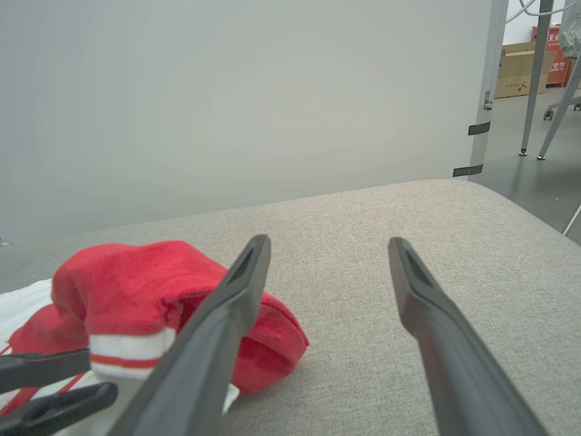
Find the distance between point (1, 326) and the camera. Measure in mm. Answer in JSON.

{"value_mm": 299}

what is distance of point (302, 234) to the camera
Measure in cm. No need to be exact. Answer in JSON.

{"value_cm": 37}

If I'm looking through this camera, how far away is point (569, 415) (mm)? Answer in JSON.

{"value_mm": 160}

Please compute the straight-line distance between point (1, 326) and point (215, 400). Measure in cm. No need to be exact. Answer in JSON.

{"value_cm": 36}

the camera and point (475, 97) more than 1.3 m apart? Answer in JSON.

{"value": false}

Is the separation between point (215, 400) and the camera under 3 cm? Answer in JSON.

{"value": false}

